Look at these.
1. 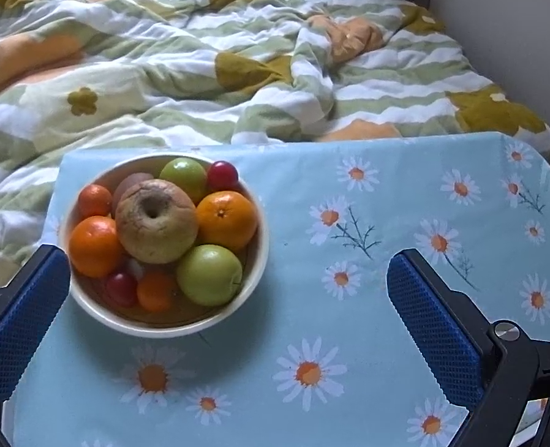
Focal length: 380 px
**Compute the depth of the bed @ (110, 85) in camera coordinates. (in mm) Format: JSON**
{"value_mm": 693}

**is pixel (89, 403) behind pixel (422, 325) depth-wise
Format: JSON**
{"value": true}

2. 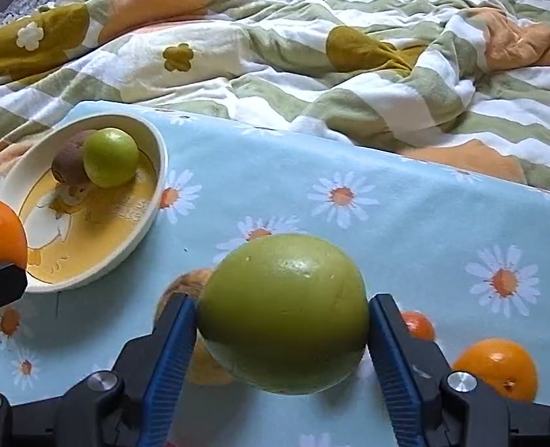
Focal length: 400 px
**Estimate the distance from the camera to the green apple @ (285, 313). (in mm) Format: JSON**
{"value_mm": 105}

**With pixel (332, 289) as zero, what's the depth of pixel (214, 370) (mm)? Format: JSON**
{"value_mm": 107}

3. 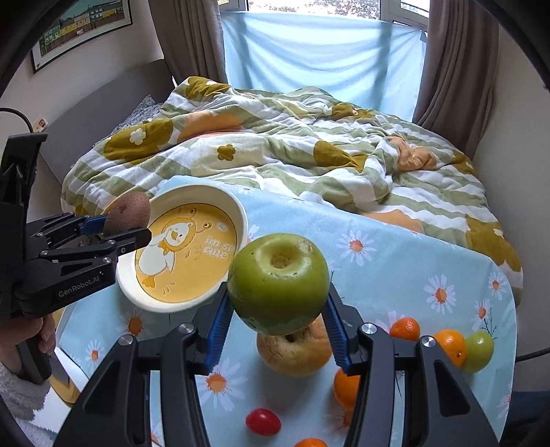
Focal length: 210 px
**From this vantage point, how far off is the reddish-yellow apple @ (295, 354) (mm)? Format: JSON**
{"value_mm": 149}

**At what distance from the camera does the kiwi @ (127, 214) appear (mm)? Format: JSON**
{"value_mm": 156}

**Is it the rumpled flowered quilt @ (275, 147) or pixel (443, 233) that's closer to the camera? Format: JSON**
{"value": "pixel (443, 233)"}

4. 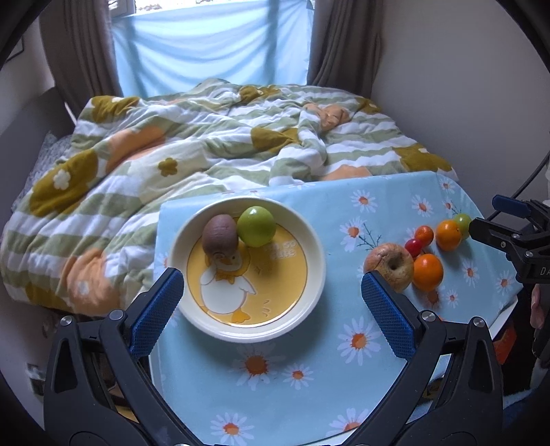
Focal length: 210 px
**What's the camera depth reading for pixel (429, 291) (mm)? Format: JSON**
{"value_mm": 255}

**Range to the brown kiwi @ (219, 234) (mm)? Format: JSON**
{"value_mm": 260}

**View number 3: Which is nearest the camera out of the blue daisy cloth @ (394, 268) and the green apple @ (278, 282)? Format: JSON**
{"value": "green apple"}

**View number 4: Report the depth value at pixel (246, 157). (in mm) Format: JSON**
{"value_mm": 697}

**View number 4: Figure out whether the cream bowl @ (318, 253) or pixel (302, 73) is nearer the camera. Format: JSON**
{"value": "cream bowl @ (318, 253)"}

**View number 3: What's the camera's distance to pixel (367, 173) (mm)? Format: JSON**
{"value_mm": 516}

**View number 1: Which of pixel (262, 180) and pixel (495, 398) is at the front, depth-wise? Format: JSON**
{"value": "pixel (495, 398)"}

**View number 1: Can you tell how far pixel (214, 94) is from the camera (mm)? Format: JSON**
{"value_mm": 764}

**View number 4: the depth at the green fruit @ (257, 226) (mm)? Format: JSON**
{"value_mm": 262}

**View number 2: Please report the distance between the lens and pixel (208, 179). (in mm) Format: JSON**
{"value_mm": 354}

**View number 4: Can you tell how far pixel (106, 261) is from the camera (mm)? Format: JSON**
{"value_mm": 437}

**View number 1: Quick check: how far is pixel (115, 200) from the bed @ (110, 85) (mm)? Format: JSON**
{"value_mm": 471}

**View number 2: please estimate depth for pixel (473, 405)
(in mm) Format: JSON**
{"value_mm": 68}

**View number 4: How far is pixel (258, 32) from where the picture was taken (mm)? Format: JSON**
{"value_mm": 999}

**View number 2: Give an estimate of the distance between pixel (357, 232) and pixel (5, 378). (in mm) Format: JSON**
{"value_mm": 322}

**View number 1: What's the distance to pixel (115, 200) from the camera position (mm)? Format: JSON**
{"value_mm": 347}

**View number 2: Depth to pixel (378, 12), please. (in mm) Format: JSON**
{"value_mm": 803}

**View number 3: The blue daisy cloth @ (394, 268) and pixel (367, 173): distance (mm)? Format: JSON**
{"value_mm": 356}

